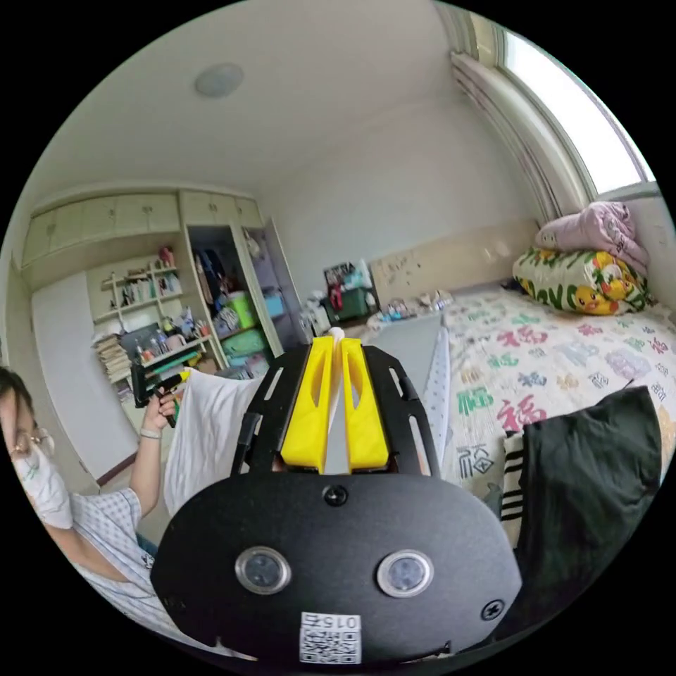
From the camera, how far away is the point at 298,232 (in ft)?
9.310

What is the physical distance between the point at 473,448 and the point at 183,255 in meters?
3.368

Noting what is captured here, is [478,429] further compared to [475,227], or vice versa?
[475,227]

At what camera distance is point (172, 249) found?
2.160 meters

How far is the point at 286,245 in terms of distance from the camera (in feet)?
9.849

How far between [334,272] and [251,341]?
1568mm

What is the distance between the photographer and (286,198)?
272.2 centimetres

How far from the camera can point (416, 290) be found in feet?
7.602

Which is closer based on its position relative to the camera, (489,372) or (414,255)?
(489,372)

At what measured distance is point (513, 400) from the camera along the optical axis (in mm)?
406

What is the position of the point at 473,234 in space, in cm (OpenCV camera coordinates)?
(157.4, -129.7, 183.4)

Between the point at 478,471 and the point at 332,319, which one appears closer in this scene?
the point at 478,471

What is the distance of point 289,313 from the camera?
3422 mm

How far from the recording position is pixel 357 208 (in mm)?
2356

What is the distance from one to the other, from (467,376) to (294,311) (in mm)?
3053

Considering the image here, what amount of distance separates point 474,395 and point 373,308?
211.3 centimetres

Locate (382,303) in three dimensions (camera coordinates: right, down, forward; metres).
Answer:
(0.557, -0.549, 2.552)
